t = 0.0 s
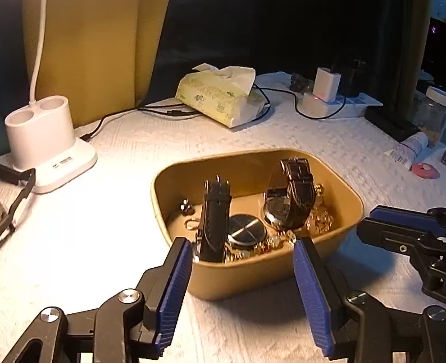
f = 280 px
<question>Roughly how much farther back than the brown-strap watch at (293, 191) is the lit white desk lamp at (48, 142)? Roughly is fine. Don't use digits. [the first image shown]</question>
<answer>Seven centimetres.</answer>
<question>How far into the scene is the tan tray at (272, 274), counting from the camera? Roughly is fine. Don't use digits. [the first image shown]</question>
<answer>Nineteen centimetres.</answer>
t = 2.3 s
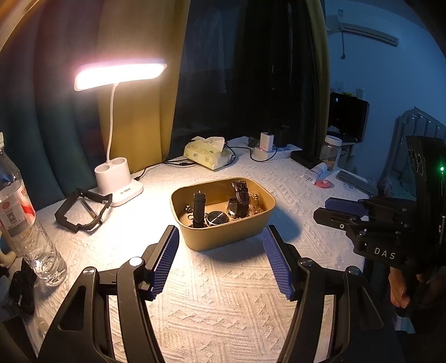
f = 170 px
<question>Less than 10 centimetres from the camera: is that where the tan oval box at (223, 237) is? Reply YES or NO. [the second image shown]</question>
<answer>NO.</answer>
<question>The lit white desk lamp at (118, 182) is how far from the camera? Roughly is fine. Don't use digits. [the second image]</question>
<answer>Thirty-five centimetres.</answer>
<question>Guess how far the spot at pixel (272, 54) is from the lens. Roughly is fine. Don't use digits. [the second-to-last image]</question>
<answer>Sixty-nine centimetres.</answer>
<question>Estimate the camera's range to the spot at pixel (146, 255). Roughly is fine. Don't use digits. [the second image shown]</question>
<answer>Eight centimetres.</answer>
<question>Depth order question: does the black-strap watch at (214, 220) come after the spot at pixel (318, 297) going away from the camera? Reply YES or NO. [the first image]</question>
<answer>YES.</answer>
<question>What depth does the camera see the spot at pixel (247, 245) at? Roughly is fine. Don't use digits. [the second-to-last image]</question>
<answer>Twenty-three centimetres.</answer>
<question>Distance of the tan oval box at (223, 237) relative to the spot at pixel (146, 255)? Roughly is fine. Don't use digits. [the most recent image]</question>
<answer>Seventeen centimetres.</answer>
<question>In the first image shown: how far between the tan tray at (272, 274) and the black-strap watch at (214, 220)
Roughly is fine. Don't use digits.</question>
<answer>Six centimetres.</answer>
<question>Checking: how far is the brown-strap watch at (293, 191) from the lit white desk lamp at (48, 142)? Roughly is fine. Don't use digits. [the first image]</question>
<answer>Twenty-eight centimetres.</answer>
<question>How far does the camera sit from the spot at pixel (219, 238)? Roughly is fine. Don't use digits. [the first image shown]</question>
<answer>Sixteen centimetres.</answer>
